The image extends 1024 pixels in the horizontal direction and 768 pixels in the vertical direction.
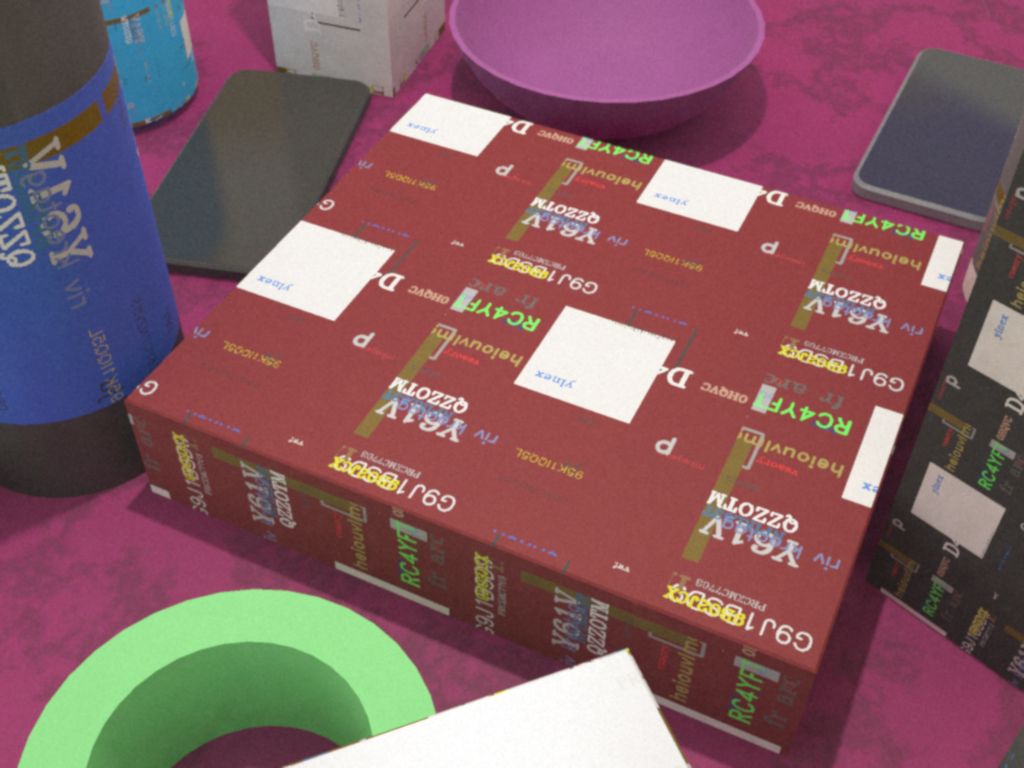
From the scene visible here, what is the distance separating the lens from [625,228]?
0.481 metres

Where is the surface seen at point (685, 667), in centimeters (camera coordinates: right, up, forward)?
(5.3, -8.6, 36.8)

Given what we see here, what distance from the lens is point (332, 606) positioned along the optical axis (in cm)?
35.7

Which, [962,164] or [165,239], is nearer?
[165,239]

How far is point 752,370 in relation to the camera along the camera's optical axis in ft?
1.395

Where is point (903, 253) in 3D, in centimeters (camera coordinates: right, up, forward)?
(15.2, 5.1, 47.2)

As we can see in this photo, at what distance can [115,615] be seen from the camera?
0.410 m

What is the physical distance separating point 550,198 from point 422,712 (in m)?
0.235

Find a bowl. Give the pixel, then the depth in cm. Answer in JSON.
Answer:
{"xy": [608, 59], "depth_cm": 65.8}

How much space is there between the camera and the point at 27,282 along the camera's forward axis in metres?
0.376

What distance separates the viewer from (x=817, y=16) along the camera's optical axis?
70.2 centimetres

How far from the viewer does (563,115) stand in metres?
0.565

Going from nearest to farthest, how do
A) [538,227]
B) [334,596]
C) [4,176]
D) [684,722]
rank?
[4,176]
[684,722]
[334,596]
[538,227]

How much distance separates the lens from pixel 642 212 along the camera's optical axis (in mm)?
488

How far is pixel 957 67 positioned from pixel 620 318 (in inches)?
12.58

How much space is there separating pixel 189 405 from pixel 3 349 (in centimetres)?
6.1

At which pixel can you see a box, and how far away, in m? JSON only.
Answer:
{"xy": [566, 401], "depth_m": 0.414}

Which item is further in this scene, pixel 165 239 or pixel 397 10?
pixel 397 10

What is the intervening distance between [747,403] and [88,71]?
0.234m
